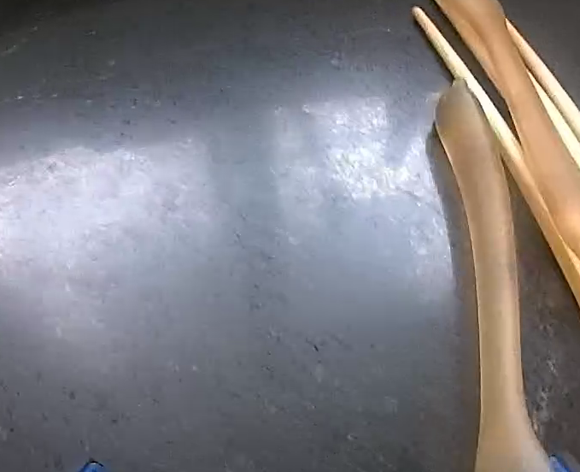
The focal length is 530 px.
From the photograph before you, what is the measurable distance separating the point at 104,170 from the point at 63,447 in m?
0.089

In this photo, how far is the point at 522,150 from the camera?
0.160m

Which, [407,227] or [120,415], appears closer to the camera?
[120,415]

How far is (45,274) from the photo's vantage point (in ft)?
0.485

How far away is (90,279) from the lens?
0.146 meters

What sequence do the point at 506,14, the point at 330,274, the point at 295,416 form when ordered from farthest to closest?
the point at 506,14 → the point at 330,274 → the point at 295,416

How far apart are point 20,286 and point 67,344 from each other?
2.7cm

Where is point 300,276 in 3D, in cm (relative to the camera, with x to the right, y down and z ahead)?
(0.3, 1.1, 14.5)

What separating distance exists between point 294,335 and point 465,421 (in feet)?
0.164

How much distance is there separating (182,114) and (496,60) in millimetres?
116

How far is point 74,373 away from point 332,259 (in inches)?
3.10

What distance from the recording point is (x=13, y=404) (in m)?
0.127

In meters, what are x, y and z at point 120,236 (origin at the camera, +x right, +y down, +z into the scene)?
(-0.051, -0.001, 0.154)

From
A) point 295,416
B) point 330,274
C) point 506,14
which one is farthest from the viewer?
point 506,14

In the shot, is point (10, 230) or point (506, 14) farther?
point (506, 14)

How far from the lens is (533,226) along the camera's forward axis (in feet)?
0.500

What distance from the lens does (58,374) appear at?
13.1 centimetres

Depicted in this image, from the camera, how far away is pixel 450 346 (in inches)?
5.26

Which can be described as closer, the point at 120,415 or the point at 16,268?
the point at 120,415

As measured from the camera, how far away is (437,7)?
21.4 cm

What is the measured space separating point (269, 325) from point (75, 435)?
0.060 meters

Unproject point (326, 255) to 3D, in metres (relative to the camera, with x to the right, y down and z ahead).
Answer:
(0.010, 0.005, 0.149)

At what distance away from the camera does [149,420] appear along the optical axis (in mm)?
125
